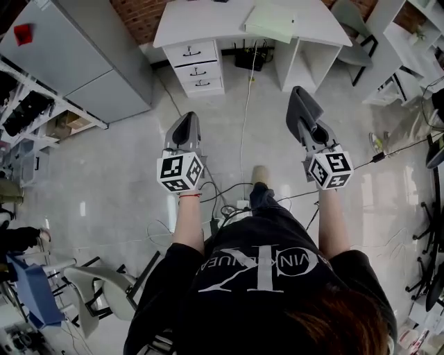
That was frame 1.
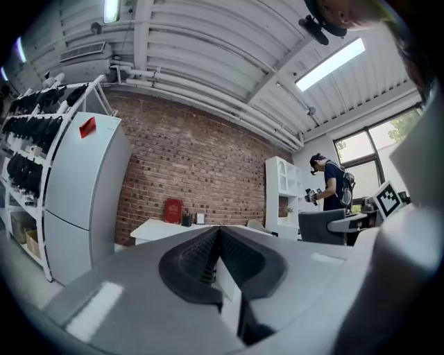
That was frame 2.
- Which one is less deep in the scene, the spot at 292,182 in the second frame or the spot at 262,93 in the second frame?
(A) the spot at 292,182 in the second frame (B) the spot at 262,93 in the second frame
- B
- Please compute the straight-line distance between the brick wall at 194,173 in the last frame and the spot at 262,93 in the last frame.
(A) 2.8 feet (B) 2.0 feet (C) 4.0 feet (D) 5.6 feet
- D
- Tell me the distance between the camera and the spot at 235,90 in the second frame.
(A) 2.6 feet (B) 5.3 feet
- B
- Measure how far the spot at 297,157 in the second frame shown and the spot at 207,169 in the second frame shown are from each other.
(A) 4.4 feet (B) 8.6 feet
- B
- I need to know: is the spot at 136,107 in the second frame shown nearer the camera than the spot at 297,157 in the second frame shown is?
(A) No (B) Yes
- B
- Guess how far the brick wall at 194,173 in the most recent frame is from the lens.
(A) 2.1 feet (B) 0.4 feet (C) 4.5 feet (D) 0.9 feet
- C
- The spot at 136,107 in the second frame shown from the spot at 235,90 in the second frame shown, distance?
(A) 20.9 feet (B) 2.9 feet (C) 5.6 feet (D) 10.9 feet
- C
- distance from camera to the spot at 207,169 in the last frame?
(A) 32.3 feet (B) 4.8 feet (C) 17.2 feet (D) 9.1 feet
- B
